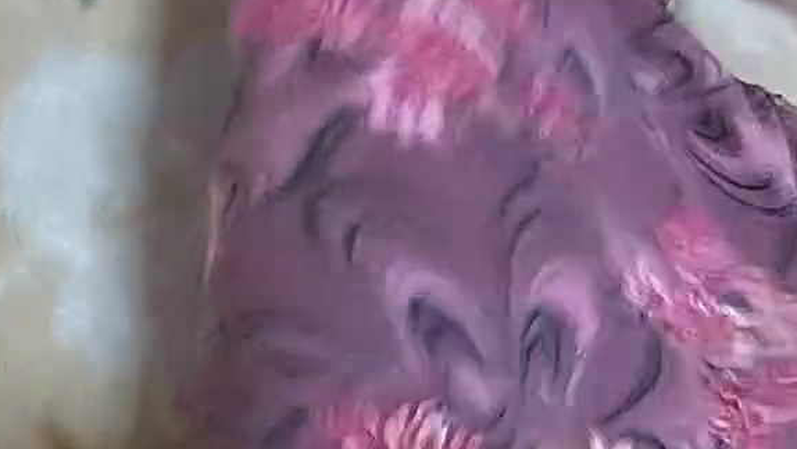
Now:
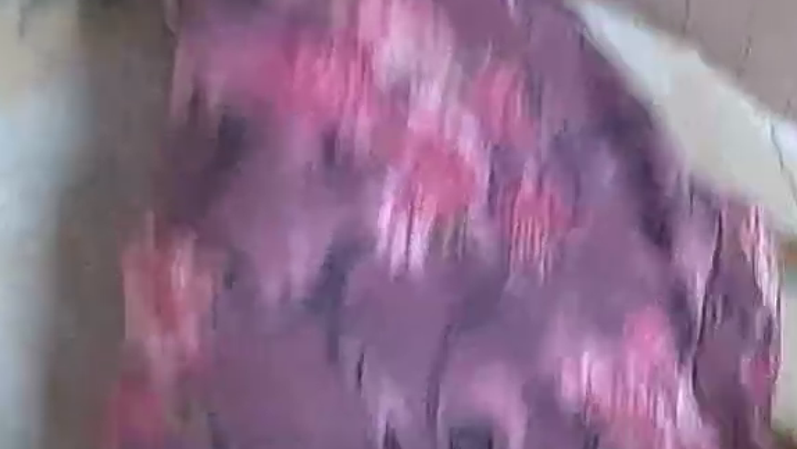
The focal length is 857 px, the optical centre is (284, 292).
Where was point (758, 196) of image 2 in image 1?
out of view
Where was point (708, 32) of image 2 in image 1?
out of view
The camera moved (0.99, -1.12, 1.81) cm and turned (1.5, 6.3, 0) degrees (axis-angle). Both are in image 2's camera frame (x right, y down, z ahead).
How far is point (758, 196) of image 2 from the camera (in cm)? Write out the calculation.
Same point in image 1: out of view, so can't triangulate
Depth by eye ≈ 33.2 cm
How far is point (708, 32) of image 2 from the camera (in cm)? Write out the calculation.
Same point in image 1: out of view, so can't triangulate
Depth by eye ≈ 35.7 cm
